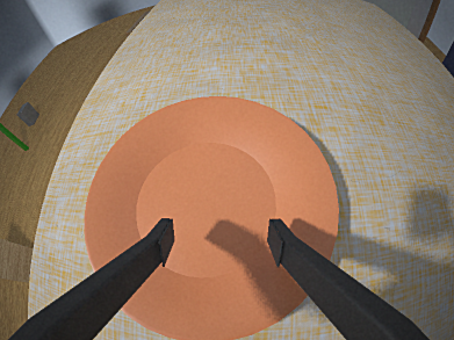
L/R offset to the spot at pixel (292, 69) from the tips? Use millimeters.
79mm right to line up with the spot at pixel (292, 69).
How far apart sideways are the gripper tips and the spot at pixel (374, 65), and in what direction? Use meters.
Just about 0.211m right.
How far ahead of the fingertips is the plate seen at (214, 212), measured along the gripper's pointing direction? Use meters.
Still 0.027m.
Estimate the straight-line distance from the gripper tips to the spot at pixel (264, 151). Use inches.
2.7in in a straight line.
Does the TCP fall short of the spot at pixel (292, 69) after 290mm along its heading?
no
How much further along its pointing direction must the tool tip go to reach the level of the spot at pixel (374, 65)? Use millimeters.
It's 135mm.
